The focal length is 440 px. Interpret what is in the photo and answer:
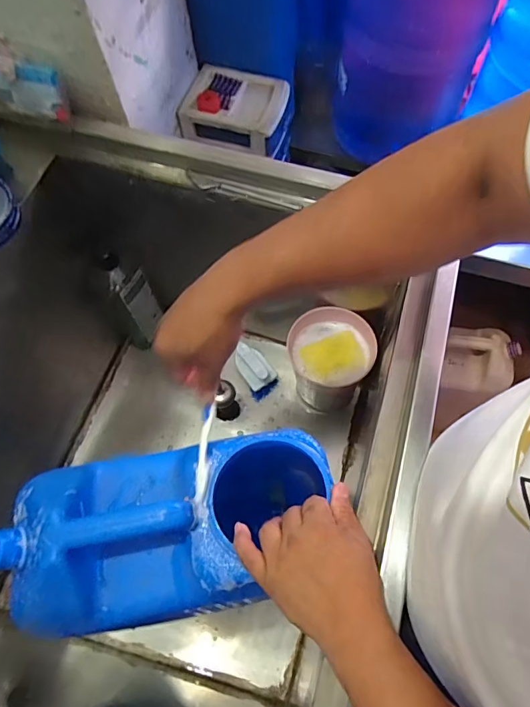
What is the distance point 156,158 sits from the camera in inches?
24.58

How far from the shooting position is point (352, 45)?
0.73 metres

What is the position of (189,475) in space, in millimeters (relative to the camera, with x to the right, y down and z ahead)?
(-79, 132, 470)

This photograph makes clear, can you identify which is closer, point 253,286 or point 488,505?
point 488,505

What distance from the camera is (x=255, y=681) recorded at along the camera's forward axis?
65.5 centimetres

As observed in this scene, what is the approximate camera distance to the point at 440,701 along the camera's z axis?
0.27 metres

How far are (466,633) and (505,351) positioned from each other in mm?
828

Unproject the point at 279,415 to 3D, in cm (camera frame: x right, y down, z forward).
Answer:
(3.2, 12.5, 85.5)

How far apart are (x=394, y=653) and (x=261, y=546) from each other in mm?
131

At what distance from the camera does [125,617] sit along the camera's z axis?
42.8 cm

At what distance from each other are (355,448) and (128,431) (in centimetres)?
43.2

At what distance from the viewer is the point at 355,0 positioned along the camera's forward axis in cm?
68.8

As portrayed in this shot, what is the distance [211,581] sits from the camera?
0.40 metres

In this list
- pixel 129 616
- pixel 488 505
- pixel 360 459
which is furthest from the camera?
pixel 360 459

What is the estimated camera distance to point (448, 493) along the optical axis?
293 millimetres

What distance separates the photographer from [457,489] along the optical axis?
11.18 inches

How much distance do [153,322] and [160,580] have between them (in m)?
0.58

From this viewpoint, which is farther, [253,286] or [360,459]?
[360,459]

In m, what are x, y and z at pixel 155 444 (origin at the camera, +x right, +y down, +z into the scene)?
(-0.203, 0.178, 0.849)

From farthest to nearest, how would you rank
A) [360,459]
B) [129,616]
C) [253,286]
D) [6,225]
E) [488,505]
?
1. [360,459]
2. [6,225]
3. [129,616]
4. [253,286]
5. [488,505]

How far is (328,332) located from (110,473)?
0.42m

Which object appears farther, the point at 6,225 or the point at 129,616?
the point at 6,225

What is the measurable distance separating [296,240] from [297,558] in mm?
251
